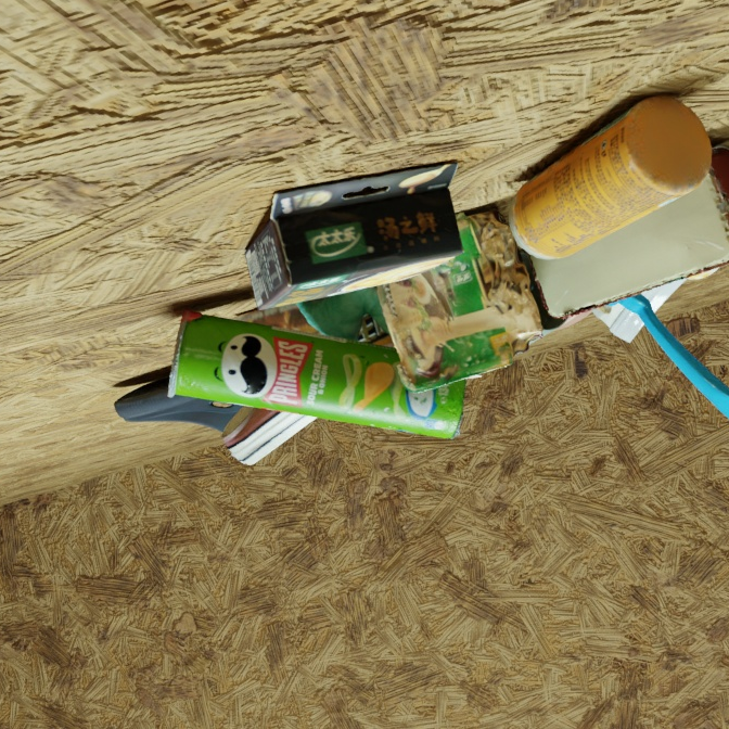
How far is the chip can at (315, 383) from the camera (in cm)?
81.0
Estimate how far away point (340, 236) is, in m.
0.590
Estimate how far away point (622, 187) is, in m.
0.584
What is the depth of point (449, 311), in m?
0.724
